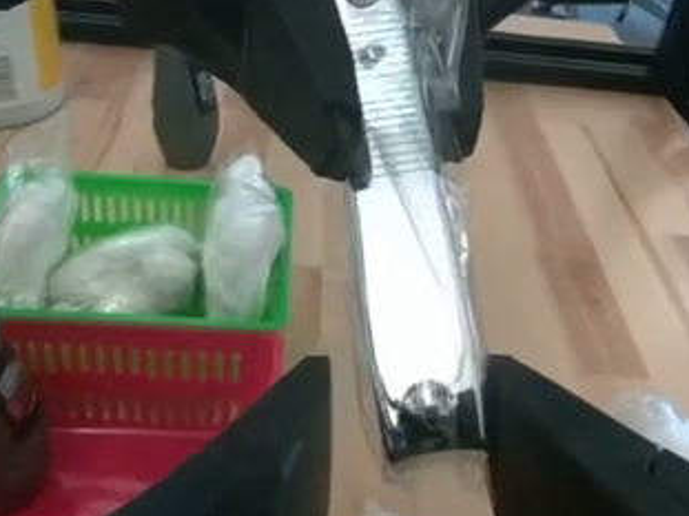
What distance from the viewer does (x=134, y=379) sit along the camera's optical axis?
12.18 inches

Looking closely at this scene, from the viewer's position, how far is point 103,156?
0.503 meters

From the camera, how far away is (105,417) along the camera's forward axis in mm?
319

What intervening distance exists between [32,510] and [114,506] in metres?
0.032

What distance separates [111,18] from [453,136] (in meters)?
0.627

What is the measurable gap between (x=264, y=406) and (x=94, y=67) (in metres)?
0.590

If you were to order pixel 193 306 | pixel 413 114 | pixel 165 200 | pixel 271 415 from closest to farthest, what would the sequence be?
pixel 271 415 → pixel 413 114 → pixel 193 306 → pixel 165 200

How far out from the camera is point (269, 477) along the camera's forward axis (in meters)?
0.067

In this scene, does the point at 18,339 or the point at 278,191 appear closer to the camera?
the point at 18,339

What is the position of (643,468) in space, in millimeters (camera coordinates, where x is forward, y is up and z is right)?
(70, -21, 29)

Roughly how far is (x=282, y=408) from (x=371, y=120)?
0.045 metres

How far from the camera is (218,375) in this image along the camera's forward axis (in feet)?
1.013

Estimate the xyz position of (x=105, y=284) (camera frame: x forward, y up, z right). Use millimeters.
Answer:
(342, -13, -114)

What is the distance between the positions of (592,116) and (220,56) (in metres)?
0.559

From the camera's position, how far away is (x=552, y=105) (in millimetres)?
642

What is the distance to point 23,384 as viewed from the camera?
0.261 metres

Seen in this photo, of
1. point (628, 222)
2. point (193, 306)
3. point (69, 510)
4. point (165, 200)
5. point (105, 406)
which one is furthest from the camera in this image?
point (628, 222)

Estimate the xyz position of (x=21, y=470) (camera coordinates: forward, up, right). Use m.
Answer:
(0.265, -0.079, -0.120)

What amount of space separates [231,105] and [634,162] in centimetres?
32.6

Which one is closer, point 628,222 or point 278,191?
point 278,191

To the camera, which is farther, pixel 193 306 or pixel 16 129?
pixel 16 129

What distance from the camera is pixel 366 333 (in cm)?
10.2

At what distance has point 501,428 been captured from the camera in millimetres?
93
